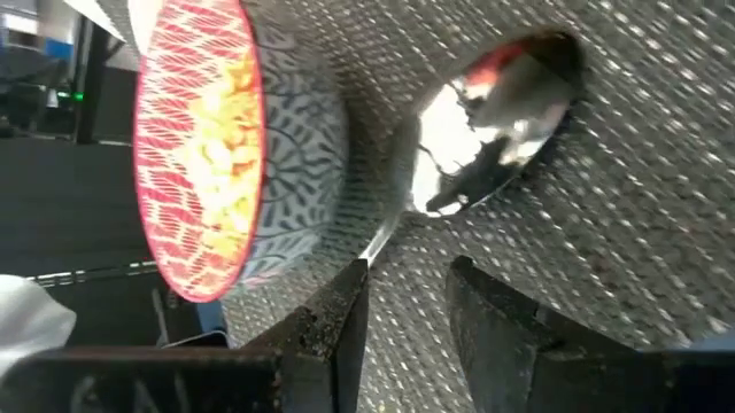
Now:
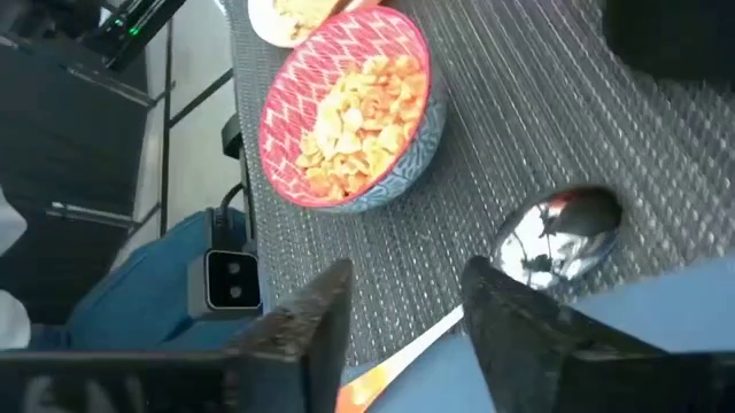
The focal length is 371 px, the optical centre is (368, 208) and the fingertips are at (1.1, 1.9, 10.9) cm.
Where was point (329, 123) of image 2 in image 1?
[201, 170]
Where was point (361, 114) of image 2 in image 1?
[224, 144]
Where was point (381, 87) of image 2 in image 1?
[247, 93]
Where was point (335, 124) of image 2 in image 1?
[206, 168]
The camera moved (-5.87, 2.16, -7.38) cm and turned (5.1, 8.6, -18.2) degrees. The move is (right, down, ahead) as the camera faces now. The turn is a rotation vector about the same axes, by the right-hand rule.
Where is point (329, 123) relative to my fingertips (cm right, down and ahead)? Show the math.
Same point in image 1: (201, 170)
Lens distortion: small
Without the rotation = (201, 170) rotated by (-5.1, -8.6, 18.2) degrees = (149, 138)
Shift in x = 149 - 329 = -180 px
Pixels from centre = 149 - 368 = -219 px
Depth = (focal length * move right - pixels from centre * move ahead) / shift = (371 * (-5.87) - (-219) * (-7.38)) / (-180) = (-2177.77 - 1616.22) / (-180) = -3793.99 / (-180) = 21.1 cm
Right of the camera = (x - centre x) * depth / focal length = (329 - 368) * 21.1 / 371 = -2.2 cm
Down from the camera = (y - centre y) * depth / focal length = (123 - 208) * 21.1 / 371 = -4.8 cm
From the fingertips = (right, down, depth) - fingertips = (-2.2, -4.8, 21.1) - (1.1, 1.9, 10.9) = (-3.3, -6.7, 10.2) cm
Between the fingers? no
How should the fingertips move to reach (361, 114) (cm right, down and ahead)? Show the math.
Same point in image 1: (224, 144)
Lens distortion: small
Without the rotation = (224, 144) rotated by (-5.1, -8.6, 18.2) degrees = (184, 121)
Shift in x = 184 - 361 = -177 px
Pixels from centre = 184 - 368 = -184 px
Depth = (focal length * move right - pixels from centre * move ahead) / shift = (371 * (-5.87) - (-184) * (-7.38)) / (-177) = (-2177.77 - 1357.92) / (-177) = -3535.69 / (-177) = 20.0 cm
Right of the camera = (x - centre x) * depth / focal length = (361 - 368) * 20.0 / 371 = -0.4 cm
Down from the camera = (y - centre y) * depth / focal length = (114 - 208) * 20.0 / 371 = -5.1 cm
From the fingertips = (right, down, depth) - fingertips = (-0.4, -5.1, 20.0) - (1.1, 1.9, 10.9) = (-1.5, -7.0, 9.1) cm
Between the fingers? no
